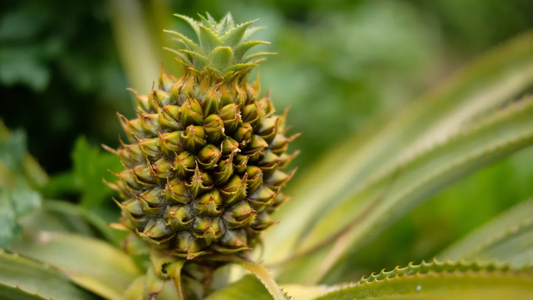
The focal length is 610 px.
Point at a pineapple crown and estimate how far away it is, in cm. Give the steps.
Location: (218, 46)
Endpoints: (165, 48), (275, 53)
Size in the image = √((275 - 165)² + (53 - 48)²) = 110 px
True size ≈ 7.3 cm
Depth = focal length × true size / size in the image = 610 × 7.3 / 110 = 40.5 cm
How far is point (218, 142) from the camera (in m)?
0.404
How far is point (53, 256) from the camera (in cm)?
47.4
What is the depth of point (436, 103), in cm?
59.4
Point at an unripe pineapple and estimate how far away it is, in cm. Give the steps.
Location: (205, 150)
Endpoints: (188, 257), (228, 14)
Size in the image = √((228 - 188)² + (257 - 14)²) = 246 px
True size ≈ 16.4 cm
Depth = focal length × true size / size in the image = 610 × 16.4 / 246 = 40.7 cm
